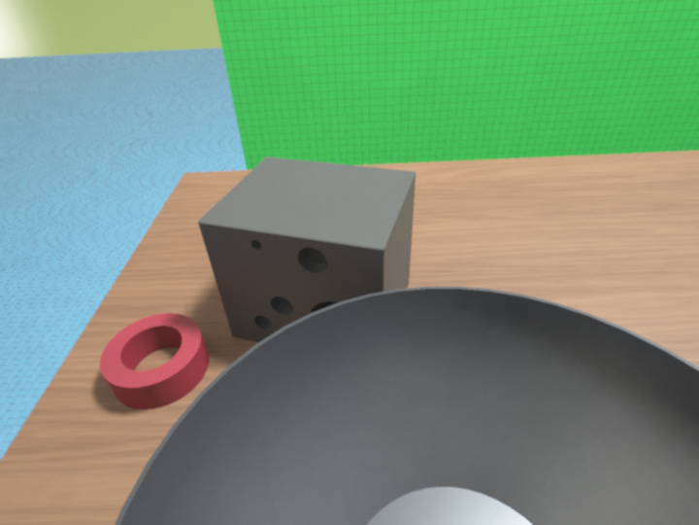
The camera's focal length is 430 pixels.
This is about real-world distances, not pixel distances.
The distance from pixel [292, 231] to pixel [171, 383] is 102 mm.
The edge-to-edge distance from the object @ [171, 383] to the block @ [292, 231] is 16 mm.
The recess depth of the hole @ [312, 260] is 8 mm.
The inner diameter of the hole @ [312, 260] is 15 mm.
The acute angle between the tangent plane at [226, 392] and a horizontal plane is 77 degrees.
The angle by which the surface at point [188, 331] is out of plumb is 90 degrees.
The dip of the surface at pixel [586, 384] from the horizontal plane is 54 degrees.
